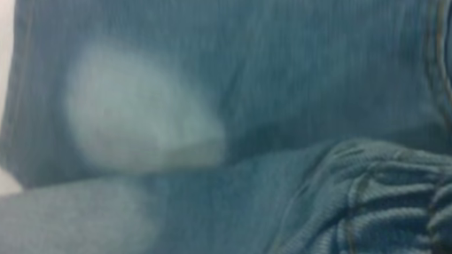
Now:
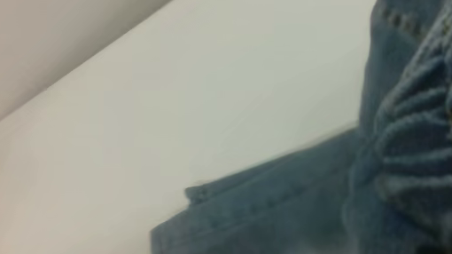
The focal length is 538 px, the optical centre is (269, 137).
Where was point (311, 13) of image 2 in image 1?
out of view
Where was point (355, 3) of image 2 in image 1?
out of view
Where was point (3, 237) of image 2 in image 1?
out of view
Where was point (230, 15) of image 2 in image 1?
out of view
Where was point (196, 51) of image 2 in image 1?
out of view
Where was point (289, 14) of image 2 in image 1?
out of view
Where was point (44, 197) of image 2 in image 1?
out of view
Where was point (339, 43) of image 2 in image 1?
out of view
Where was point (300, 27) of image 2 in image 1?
out of view
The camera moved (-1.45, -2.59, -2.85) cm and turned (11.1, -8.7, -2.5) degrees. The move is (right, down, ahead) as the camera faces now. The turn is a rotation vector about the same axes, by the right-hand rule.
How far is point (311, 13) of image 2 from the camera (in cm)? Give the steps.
In image 1: out of view, so can't triangulate
Depth by eye ≈ 41.2 cm
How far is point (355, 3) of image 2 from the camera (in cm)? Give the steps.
In image 1: out of view, so can't triangulate
Depth by eye ≈ 38.4 cm
